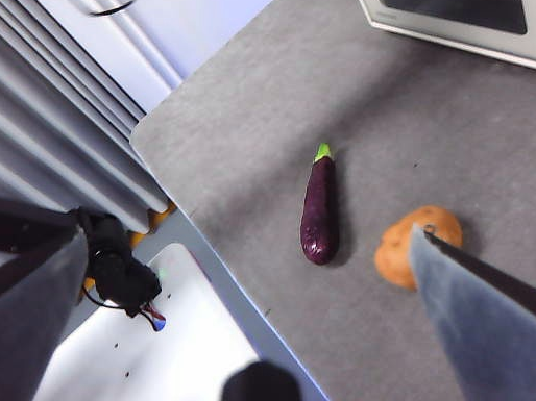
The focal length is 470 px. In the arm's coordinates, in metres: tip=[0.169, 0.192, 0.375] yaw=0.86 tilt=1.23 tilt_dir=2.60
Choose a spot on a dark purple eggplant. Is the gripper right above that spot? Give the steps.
Dark purple eggplant: at (319, 229)
Going straight down, the gripper lands: below the image
Gap right in the image ≈ -0.064 m
Gap up in the image ≈ 0.248 m
Image right, in the arm's axes = (cos(yaw), sin(yaw)) = (cos(0.86), sin(0.86)) = (0.652, 0.758)
Image up, in the arm's axes = (-sin(yaw), cos(yaw)) = (-0.758, 0.652)
Move = gap right · image right + gap up · image up = -0.064 · (0.652, 0.758) + 0.248 · (-0.758, 0.652) = (-0.230, 0.113) m
New position = tip + move = (0.169, 0.192) + (-0.230, 0.113) = (-0.061, 0.305) m
Length of the move = √((-0.230)² + 0.113²) = 0.256 m
Lined up (within 0.02 m)? 0.256 ≥ 0.02, so no
